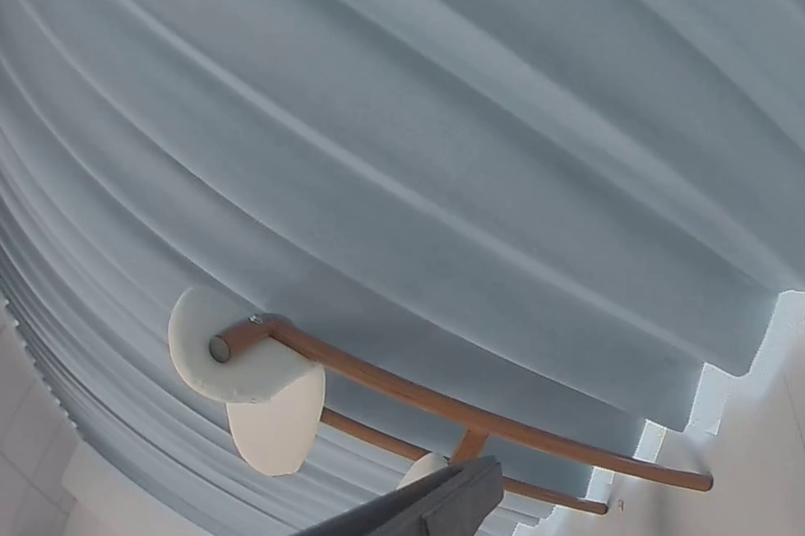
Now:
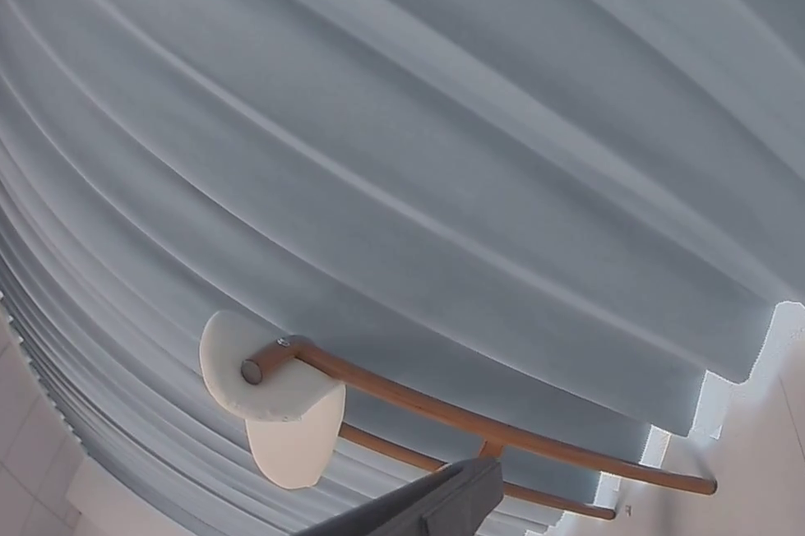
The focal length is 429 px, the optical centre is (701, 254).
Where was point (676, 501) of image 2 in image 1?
[670, 496]
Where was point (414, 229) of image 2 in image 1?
[399, 205]
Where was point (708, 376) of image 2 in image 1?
[706, 368]
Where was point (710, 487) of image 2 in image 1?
[707, 483]
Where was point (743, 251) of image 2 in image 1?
[746, 233]
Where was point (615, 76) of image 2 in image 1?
[612, 41]
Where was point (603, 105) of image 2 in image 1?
[599, 71]
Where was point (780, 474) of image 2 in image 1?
[780, 472]
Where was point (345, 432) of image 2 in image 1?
[327, 418]
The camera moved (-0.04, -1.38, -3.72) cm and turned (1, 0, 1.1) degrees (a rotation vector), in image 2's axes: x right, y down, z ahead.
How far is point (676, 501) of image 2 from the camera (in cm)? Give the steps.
Same point in image 1: (670, 496)
Lens distortion: too large to triangulate
Depth by eye ≈ 74.7 cm
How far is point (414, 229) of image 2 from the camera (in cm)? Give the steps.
Same point in image 1: (399, 205)
Lens distortion: too large to triangulate
Depth by eye ≈ 54.2 cm
